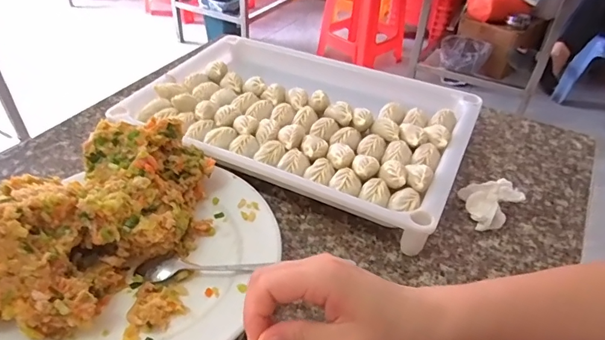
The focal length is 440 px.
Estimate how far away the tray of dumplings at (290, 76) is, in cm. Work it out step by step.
Edges: (134, 92), (436, 228)
True size ≈ 40.3 cm
Apparent size = √((436 - 134)² + (228 - 92)²) = 331 px
Distance = focal length × true size / apparent size = 440 × 40.3 / 331 = 53.6 cm
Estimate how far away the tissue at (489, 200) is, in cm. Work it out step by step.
Edges: (471, 218), (522, 192)
True size ≈ 5.8 cm
Apparent size = √((522 - 471)² + (218 - 192)²) = 57 px
Distance = focal length × true size / apparent size = 440 × 5.8 / 57 = 44.8 cm
